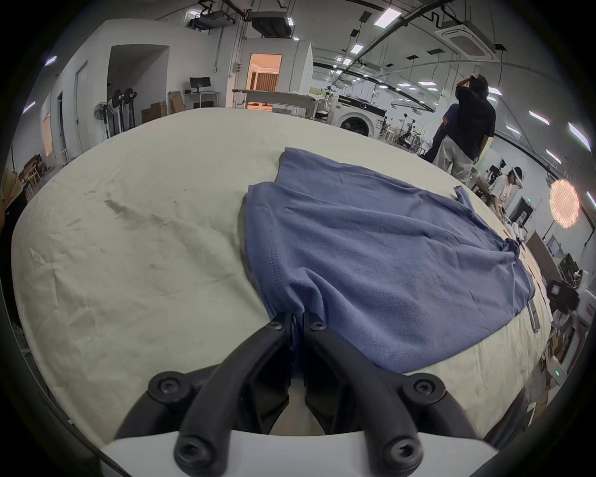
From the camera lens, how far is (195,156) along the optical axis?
0.236 metres

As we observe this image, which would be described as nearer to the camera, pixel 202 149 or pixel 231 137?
pixel 202 149

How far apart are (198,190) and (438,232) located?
1.010ft

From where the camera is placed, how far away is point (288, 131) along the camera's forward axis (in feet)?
1.472

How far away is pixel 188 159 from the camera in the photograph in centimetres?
22.5

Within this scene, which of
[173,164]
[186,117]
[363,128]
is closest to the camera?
[173,164]

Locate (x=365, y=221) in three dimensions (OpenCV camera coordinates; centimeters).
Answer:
(7.1, -1.8, 17.6)

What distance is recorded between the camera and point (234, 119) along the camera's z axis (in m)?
0.497

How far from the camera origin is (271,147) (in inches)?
12.13

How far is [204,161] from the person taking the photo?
8.98 inches

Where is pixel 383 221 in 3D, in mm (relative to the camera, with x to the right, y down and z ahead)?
(93, -19, 178)

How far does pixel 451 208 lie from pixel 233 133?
512 mm

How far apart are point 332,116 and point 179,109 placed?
15.290ft

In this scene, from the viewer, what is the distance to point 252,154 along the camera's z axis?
0.263 metres

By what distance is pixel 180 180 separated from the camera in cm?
18.3

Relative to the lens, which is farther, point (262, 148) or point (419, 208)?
point (262, 148)

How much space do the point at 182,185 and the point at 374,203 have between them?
0.245 metres

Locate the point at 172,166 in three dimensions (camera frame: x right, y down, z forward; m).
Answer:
(-0.188, -0.107, 0.204)

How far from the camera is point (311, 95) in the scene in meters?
1.432

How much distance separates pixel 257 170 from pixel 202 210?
10.3cm

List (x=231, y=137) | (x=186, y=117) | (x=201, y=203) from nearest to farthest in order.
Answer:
(x=201, y=203) < (x=231, y=137) < (x=186, y=117)

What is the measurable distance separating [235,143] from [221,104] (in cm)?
657.0
